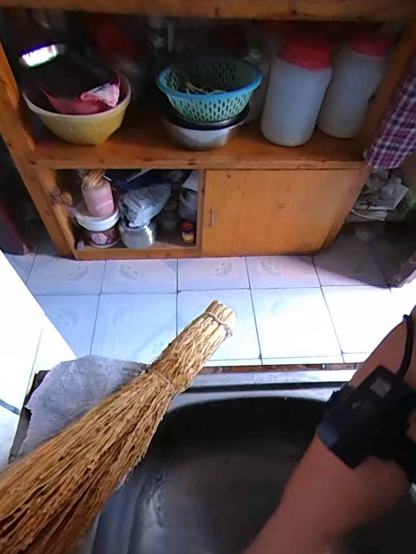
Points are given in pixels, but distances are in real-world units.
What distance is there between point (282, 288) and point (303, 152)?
0.52m

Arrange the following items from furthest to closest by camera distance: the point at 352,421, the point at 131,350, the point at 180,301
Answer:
1. the point at 180,301
2. the point at 131,350
3. the point at 352,421

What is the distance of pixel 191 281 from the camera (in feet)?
4.19

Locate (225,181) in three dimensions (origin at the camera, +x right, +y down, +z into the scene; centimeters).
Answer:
(5.4, -30.2, 102.3)

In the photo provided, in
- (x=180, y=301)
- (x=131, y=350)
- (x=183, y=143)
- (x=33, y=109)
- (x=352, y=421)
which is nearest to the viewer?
(x=352, y=421)

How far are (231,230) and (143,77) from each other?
1.904ft

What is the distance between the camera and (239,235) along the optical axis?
127.3 centimetres

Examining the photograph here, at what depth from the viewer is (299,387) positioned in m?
0.37

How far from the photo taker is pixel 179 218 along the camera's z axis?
3.976 ft

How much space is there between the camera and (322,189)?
1091 millimetres

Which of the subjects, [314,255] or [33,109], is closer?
[33,109]

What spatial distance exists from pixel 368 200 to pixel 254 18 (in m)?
0.80

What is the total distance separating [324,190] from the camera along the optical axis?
3.612 ft

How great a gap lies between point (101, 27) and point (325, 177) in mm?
774

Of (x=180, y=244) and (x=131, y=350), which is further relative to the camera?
(x=180, y=244)

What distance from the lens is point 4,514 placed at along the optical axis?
232 mm

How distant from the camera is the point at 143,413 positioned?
0.30 meters

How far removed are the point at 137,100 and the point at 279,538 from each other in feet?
3.29

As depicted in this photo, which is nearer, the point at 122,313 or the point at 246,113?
the point at 246,113

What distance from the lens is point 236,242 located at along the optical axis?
1.30 metres

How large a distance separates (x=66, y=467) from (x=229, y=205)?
0.98 m

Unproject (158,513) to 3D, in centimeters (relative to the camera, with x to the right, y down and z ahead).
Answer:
(-6.2, 29.7, 40.5)

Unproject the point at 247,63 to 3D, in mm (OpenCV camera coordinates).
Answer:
(114, -614, 926)
